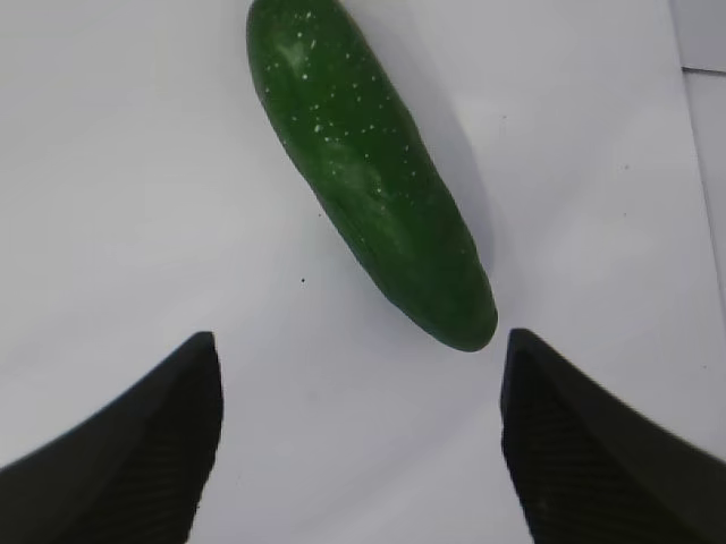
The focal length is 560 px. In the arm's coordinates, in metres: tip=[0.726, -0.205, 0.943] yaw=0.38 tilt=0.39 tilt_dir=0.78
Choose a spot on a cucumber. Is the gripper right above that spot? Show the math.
Cucumber: pixel (369, 170)
Going straight down, the gripper lands at: (236, 219)
Gap right in the image ≈ 0.041 m
Gap up in the image ≈ 0.030 m
Image right, in the arm's axes = (cos(yaw), sin(yaw)) = (cos(0.38), sin(0.38)) = (0.929, 0.371)
Image up, in the arm's axes = (-sin(yaw), cos(yaw)) = (-0.371, 0.929)
Move = gap right * image right + gap up * image up = 0.041 * (0.929, 0.371) + 0.030 * (-0.371, 0.929) = (0.027, 0.043) m
Target = tip + move = (0.726, -0.205) + (0.027, 0.043) = (0.753, -0.162) m
Distance to move = sqrt(0.027^2 + 0.043^2) = 0.051 m
Lined up (within 0.02 m)? 0.051 >= 0.02, so no
